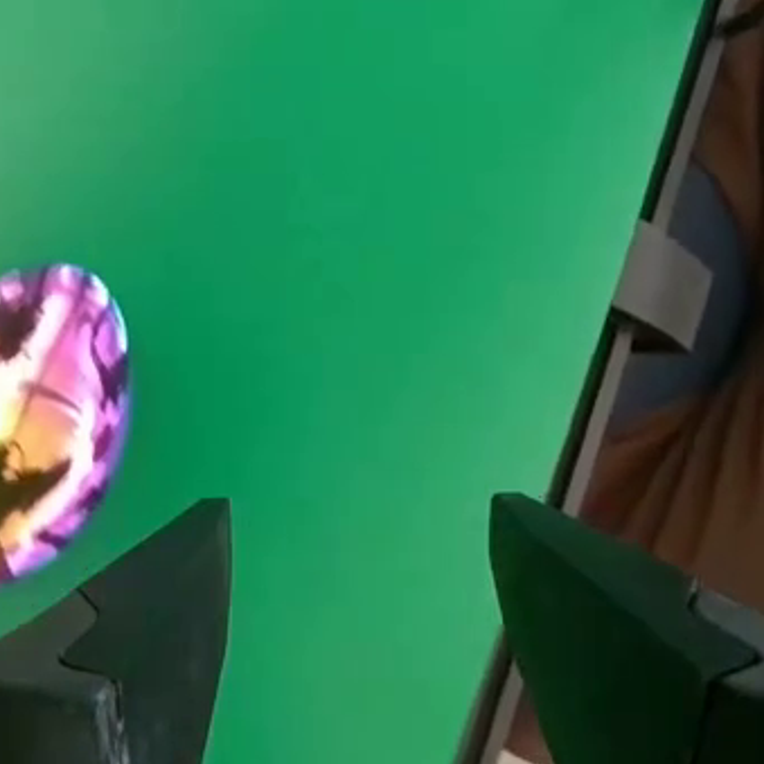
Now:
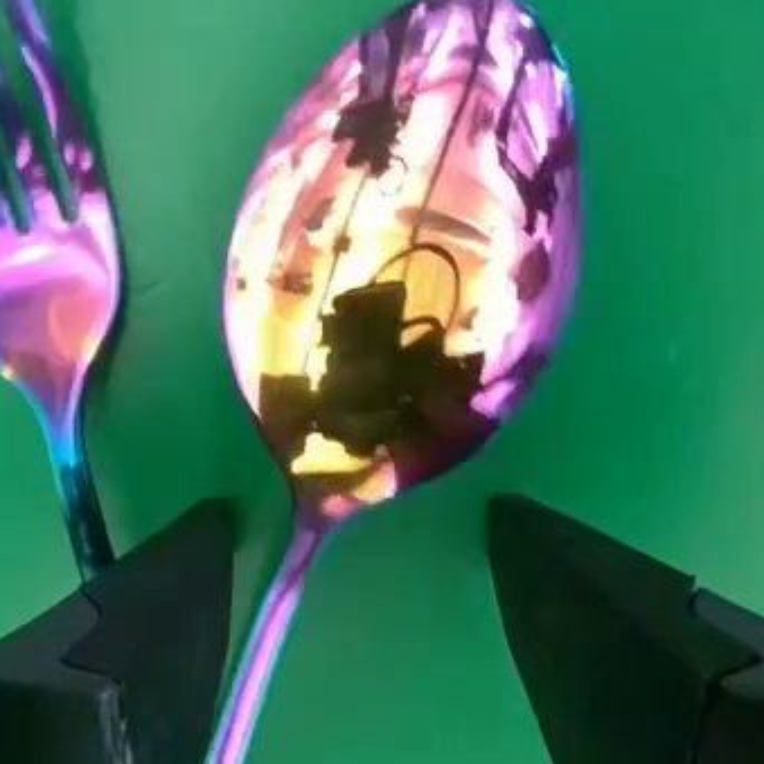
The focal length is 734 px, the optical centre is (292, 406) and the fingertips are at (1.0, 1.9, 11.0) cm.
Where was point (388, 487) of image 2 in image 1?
out of view
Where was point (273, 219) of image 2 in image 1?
out of view
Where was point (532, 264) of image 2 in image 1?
[102, 434]
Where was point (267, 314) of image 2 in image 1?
out of view
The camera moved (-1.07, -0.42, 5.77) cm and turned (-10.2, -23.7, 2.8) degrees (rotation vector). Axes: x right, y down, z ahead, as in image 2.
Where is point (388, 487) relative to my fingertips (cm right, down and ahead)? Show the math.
Same point in image 1: out of view, so can't triangulate
Depth by eye ≈ 10.0 cm
Right of the camera = (x − centre x) × depth / focal length = (388 − 292) × 10.0 / 734 = 1.3 cm
Down from the camera = (y − centre y) × depth / focal length = (487 − 406) × 10.0 / 734 = 1.1 cm
Offset = (right, down, depth) − fingertips = (1.3, 1.1, 10.0) − (1.0, 1.9, 11.0) = (0.3, -0.8, -1.0) cm
Between the fingers? maybe
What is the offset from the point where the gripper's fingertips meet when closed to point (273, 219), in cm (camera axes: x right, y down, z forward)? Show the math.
Same point in image 1: out of view, so can't triangulate
Depth by eye ≈ 9.2 cm
Right of the camera = (x − centre x) × depth / focal length = (273 − 292) × 9.2 / 734 = -0.2 cm
Down from the camera = (y − centre y) × depth / focal length = (219 − 406) × 9.2 / 734 = -2.3 cm
Offset = (right, down, depth) − fingertips = (-0.2, -2.3, 9.2) − (1.0, 1.9, 11.0) = (-1.2, -4.2, -1.8) cm
Between the fingers? no
